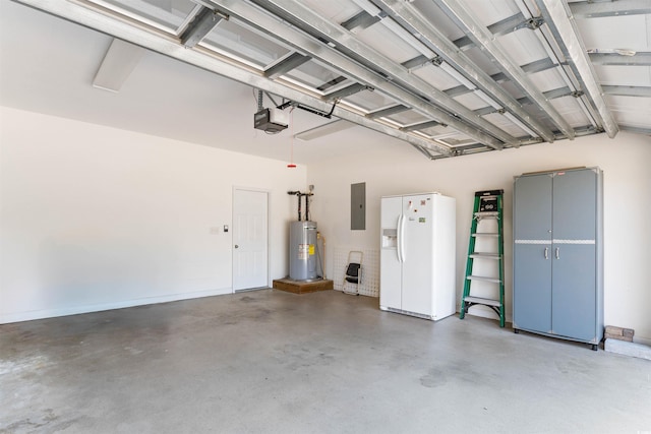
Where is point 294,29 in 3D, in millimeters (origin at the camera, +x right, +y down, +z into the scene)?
(-191, -1154, 2113)

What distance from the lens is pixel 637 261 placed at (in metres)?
3.92

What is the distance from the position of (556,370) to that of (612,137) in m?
2.74

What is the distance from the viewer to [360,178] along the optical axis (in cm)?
691

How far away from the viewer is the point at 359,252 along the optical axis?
271 inches

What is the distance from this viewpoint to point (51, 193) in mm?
4848

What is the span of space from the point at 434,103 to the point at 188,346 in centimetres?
363

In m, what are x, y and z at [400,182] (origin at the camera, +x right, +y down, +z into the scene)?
(1.37, -0.63, 6.26)

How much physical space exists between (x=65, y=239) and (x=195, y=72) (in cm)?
350

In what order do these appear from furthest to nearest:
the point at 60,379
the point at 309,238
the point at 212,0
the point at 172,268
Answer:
the point at 309,238 → the point at 172,268 → the point at 60,379 → the point at 212,0

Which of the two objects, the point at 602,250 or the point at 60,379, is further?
the point at 602,250

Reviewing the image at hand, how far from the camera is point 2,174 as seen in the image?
452cm

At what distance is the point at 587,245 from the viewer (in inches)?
152

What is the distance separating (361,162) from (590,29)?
4.86 m

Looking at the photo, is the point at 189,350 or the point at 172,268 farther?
the point at 172,268

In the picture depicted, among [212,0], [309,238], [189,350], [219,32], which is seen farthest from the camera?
[309,238]

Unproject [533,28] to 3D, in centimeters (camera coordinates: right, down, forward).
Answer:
(120, -109, 198)

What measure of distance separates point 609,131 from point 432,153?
7.61ft

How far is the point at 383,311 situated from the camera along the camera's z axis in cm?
545

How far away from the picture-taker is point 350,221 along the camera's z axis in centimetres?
710

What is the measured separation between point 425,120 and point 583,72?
5.80 ft

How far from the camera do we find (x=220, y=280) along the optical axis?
21.7ft

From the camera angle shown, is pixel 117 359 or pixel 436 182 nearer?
pixel 117 359
